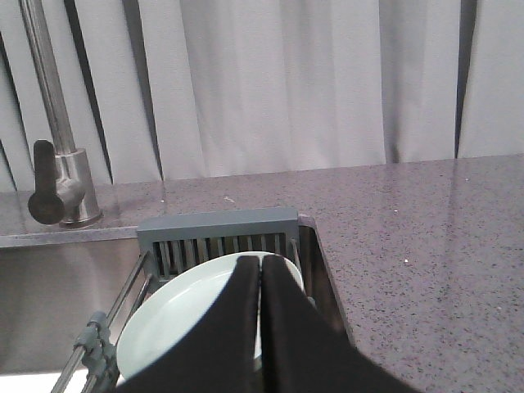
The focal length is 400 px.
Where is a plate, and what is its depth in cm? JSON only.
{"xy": [175, 307], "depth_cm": 39.3}
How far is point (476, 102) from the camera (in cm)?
57.6
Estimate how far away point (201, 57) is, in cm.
59.8
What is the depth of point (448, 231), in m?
0.418
